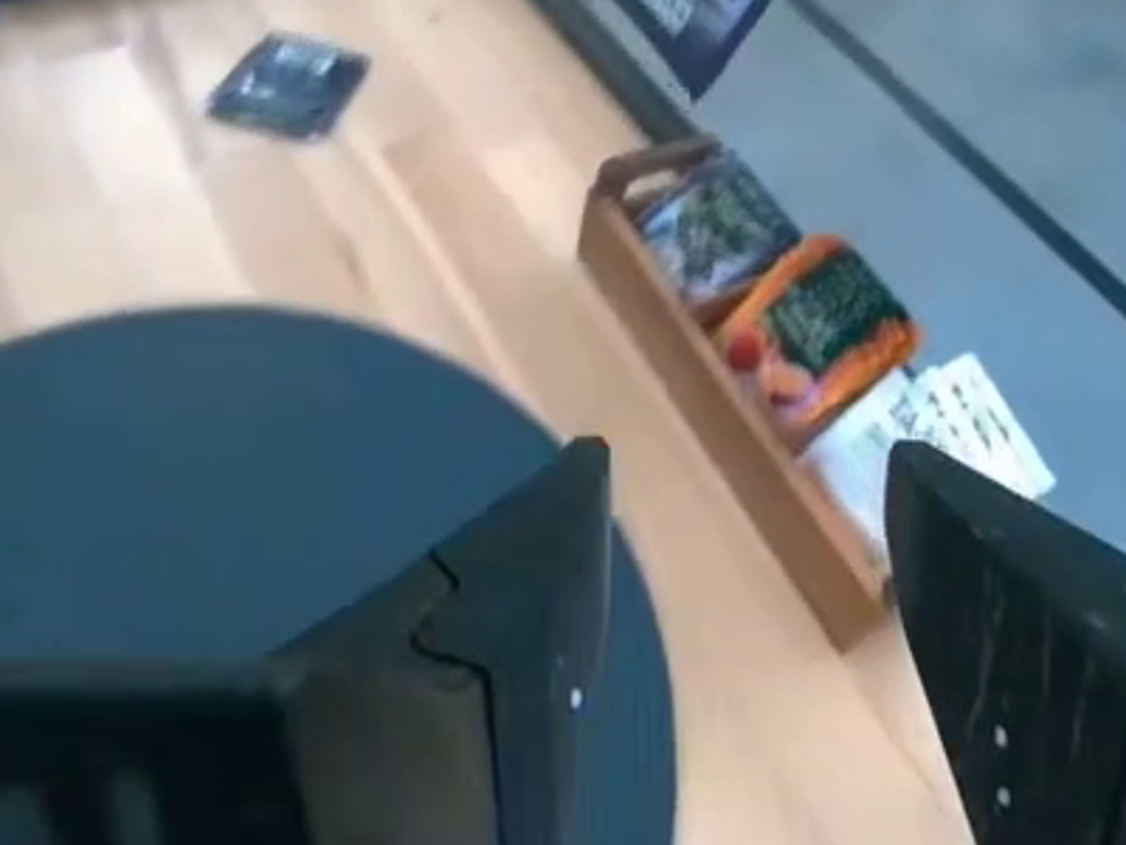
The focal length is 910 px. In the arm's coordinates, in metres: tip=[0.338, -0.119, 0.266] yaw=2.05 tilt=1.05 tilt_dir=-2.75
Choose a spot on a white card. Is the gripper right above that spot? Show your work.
White card: at (955, 421)
Where the gripper would land: below the picture
Error right in the picture ≈ 0.141 m
Error up in the picture ≈ 0.159 m
Picture right, in the arm's axes = (cos(yaw), sin(yaw)) = (cos(2.05), sin(2.05)) = (-0.461, 0.887)
Picture up, in the arm's axes = (-sin(yaw), cos(yaw)) = (-0.887, -0.461)
Move = error right × picture right + error up × picture up = 0.141 × (-0.461, 0.887) + 0.159 × (-0.887, -0.461) = (-0.206, 0.052) m
New position = tip + move = (0.338, -0.119) + (-0.206, 0.052) = (0.132, -0.067) m
Distance to move = √((-0.206)² + 0.052²) = 0.212 m
Lined up (within 0.02 m)? 0.212 ≥ 0.02, so no
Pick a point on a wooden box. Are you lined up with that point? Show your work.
Wooden box: at (738, 443)
Where the gripper would land: below the picture
Error right in the picture ≈ 0.058 m
Error up in the picture ≈ 0.166 m
Picture right, in the arm's axes = (cos(yaw), sin(yaw)) = (cos(2.05), sin(2.05)) = (-0.461, 0.887)
Picture up, in the arm's axes = (-sin(yaw), cos(yaw)) = (-0.887, -0.461)
Move = error right × picture right + error up × picture up = 0.058 × (-0.461, 0.887) + 0.166 × (-0.887, -0.461) = (-0.174, -0.025) m
New position = tip + move = (0.338, -0.119) + (-0.174, -0.025) = (0.164, -0.144) m
Distance to move = √((-0.174)² + (-0.025)²) = 0.176 m
Lined up (within 0.02 m)? 0.176 ≥ 0.02, so no
